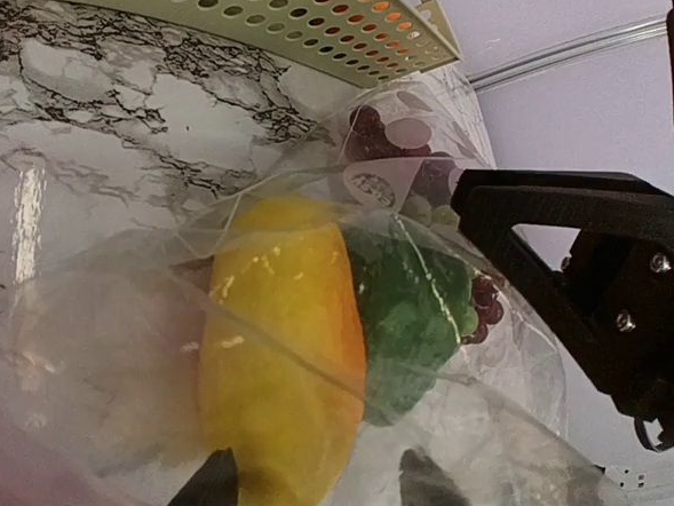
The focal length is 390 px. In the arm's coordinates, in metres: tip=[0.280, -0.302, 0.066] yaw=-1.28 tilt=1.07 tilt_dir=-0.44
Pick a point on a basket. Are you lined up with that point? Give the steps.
Basket: pixel (355, 32)
Going straight down, the gripper lands at: (197, 441)
Error right in the image ~ 0.048 m
Error up in the image ~ 0.207 m
Image right, in the arm's axes = (cos(yaw), sin(yaw)) = (cos(-1.28), sin(-1.28)) = (0.287, -0.958)
Image up, in the arm's axes = (-sin(yaw), cos(yaw)) = (0.958, 0.287)
Move = error right * image right + error up * image up = 0.048 * (0.287, -0.958) + 0.207 * (0.958, 0.287) = (0.212, 0.013) m
New position = tip + move = (0.280, -0.302) + (0.212, 0.013) = (0.492, -0.289) m
Distance to move = sqrt(0.212**2 + 0.013**2) = 0.212 m
Lined up (within 0.02 m)? 0.212 >= 0.02, so no
